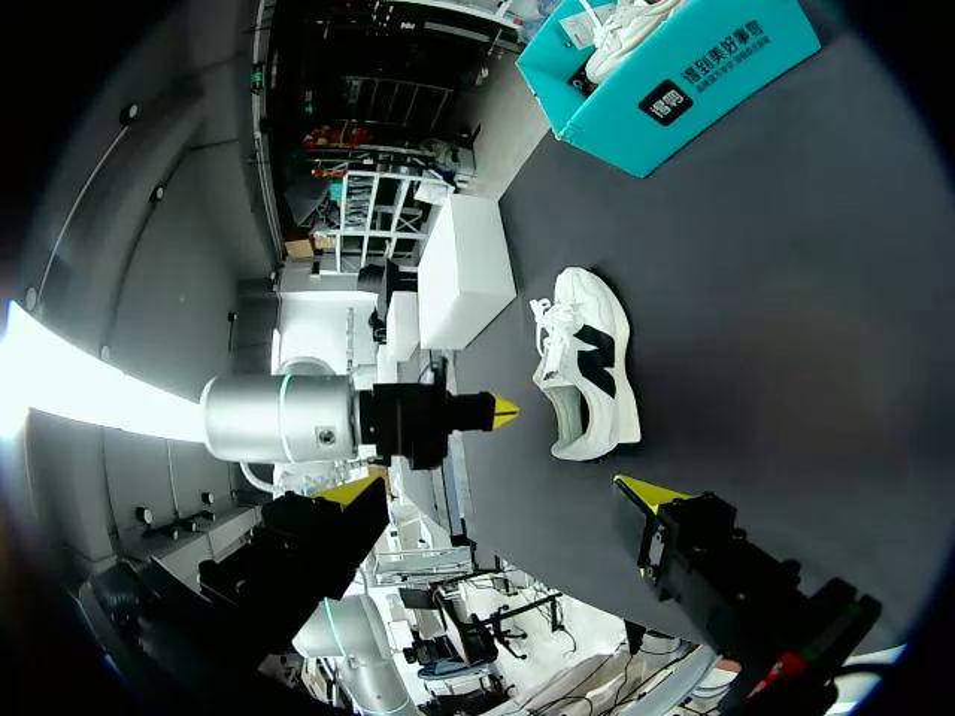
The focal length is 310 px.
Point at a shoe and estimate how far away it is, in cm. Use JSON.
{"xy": [582, 369], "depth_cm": 39.3}
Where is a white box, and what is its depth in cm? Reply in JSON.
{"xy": [466, 279], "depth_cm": 65.4}
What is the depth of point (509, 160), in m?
2.258
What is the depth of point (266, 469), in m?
3.627
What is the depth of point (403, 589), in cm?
190.5
